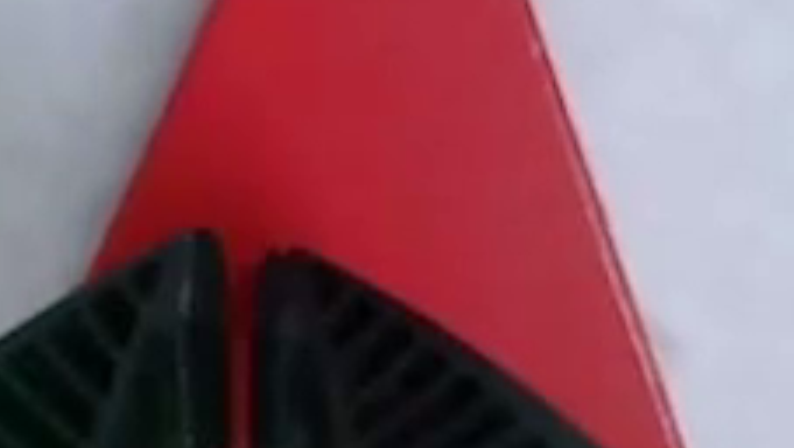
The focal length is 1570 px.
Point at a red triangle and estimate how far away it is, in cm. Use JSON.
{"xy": [376, 29], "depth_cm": 12.8}
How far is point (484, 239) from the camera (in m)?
0.130
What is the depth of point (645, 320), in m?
0.135
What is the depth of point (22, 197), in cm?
13.3
